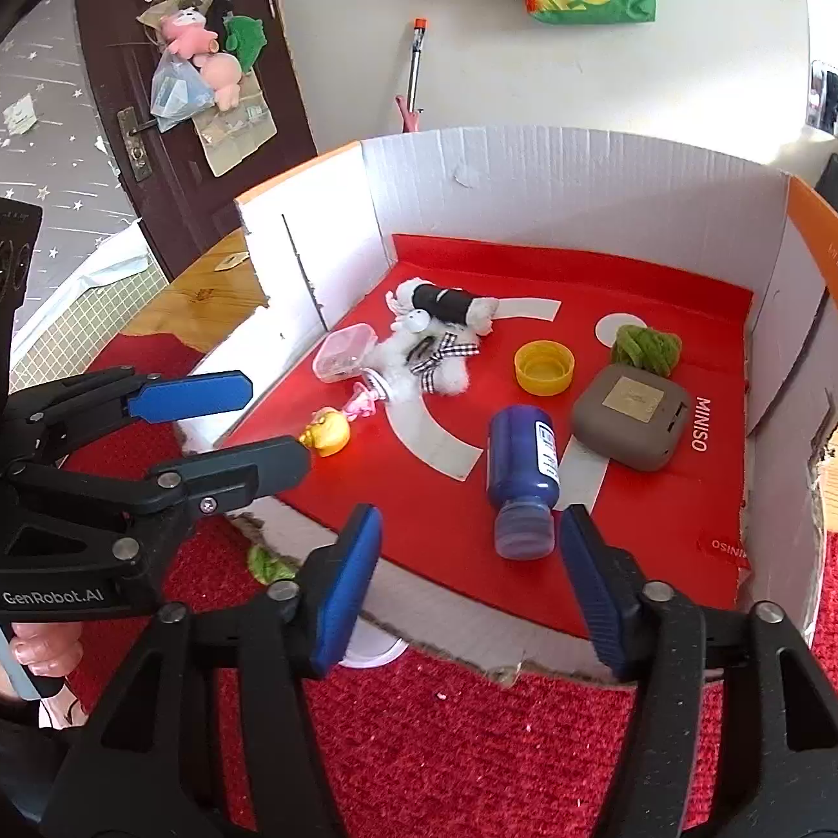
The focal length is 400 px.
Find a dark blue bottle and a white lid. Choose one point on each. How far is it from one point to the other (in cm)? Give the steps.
Dark blue bottle: pixel (524, 474), depth ~ 13.9 cm
White lid: pixel (368, 648), depth ~ 12.8 cm
Gap across the image ~ 8.9 cm
Depth gap = 13.9 - 12.8 = 1.1 cm
Straight-line distance = sqrt(gap across the image**2 + depth gap**2) = sqrt(8.9**2 + 1.1**2) = 9.0 cm
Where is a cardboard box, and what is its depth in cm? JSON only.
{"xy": [600, 213], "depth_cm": 20.7}
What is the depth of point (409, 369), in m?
0.202
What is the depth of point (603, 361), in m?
0.207
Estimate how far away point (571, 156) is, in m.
0.190
